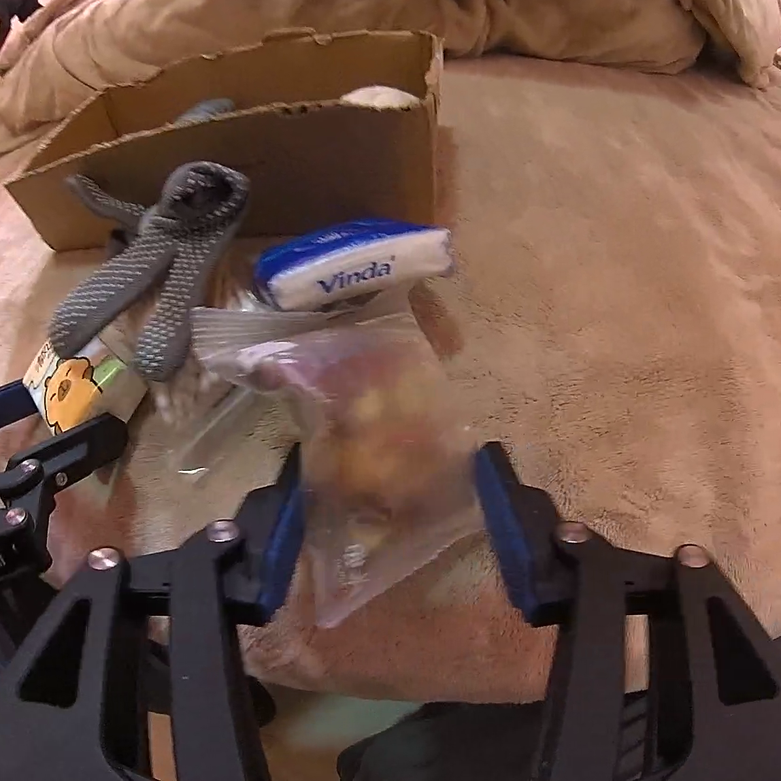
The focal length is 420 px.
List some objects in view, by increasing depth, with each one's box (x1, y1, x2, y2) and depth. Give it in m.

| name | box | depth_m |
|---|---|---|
| open cardboard box | [7, 30, 442, 250] | 0.136 |
| gray knit glove | [49, 161, 248, 382] | 0.145 |

